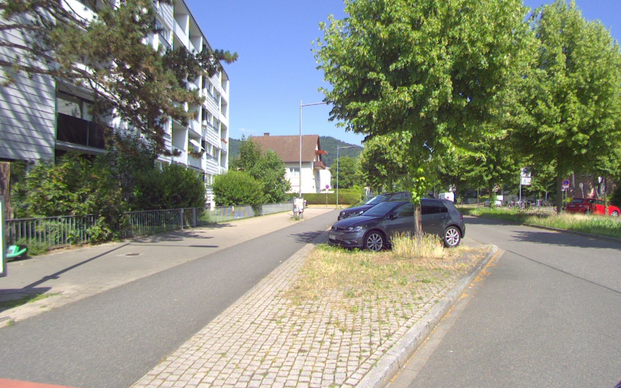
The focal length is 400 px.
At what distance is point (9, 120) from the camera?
14.4m

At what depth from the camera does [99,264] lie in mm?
7642

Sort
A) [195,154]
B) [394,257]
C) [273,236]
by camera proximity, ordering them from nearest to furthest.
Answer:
[394,257], [273,236], [195,154]

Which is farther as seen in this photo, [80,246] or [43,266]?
[80,246]

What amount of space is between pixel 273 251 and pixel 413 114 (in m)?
4.64

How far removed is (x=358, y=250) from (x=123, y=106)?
790cm

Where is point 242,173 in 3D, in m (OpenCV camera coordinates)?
(-4.88, -1.43, 28.70)

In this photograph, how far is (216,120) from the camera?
39.8 meters

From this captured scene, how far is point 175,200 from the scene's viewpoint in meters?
16.9

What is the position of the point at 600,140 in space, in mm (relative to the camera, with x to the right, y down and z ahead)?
(12143, -2174, 17188)

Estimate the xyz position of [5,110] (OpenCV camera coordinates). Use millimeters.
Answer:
(-11010, -2908, 14245)

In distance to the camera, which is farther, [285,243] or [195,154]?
[195,154]

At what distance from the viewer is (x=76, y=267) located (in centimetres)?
727

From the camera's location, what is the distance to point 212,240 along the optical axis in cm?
1229

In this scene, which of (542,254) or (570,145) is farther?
(570,145)

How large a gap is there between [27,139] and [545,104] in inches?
824

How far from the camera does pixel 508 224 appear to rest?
1996cm

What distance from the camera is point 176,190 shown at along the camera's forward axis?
1669 cm

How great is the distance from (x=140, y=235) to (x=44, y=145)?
6.85 meters

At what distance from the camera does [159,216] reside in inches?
642

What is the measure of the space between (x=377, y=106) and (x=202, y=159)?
26912mm

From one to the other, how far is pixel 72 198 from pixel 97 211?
0.74 meters

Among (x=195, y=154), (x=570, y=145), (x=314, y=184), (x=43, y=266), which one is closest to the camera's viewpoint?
(x=43, y=266)
